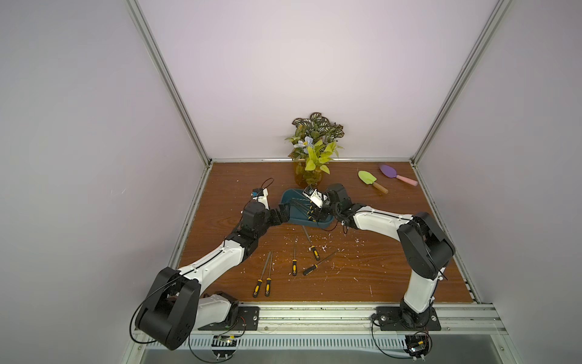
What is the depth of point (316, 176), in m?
1.104
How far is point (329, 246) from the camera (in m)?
0.922
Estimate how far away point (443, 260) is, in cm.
50.1
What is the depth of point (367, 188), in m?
1.121
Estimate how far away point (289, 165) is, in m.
1.119
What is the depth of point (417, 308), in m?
0.625
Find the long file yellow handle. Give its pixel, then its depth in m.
(257, 291), 0.800 m
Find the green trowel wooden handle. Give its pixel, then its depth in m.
(366, 176), 1.166 m
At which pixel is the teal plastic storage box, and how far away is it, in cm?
(298, 205), 104.2 cm
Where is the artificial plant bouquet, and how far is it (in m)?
(315, 138), 1.058 m
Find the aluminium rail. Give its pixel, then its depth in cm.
(316, 320), 76.4 cm
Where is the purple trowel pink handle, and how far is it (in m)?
(386, 170), 1.189 m
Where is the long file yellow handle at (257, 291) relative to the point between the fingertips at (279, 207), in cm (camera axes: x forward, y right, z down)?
-7.6, -7.6, 29.9
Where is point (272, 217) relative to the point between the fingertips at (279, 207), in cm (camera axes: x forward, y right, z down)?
-9.8, -1.7, 2.5
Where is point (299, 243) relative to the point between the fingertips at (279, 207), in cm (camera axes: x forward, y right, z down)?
5.8, 7.7, 16.0
